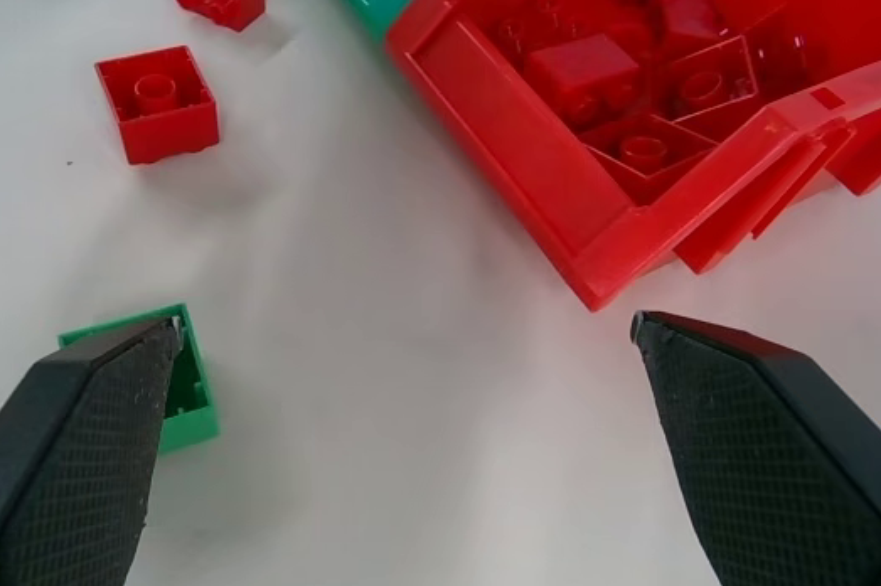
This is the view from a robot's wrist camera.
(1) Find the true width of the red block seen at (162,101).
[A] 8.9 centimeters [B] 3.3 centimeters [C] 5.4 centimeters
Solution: [B] 3.3 centimeters
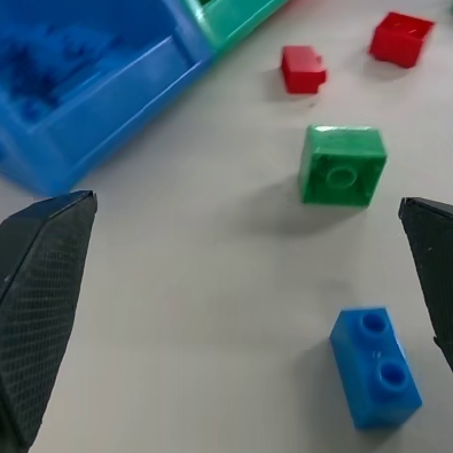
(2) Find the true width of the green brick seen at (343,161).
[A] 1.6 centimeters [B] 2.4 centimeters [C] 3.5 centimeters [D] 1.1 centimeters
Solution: [C] 3.5 centimeters
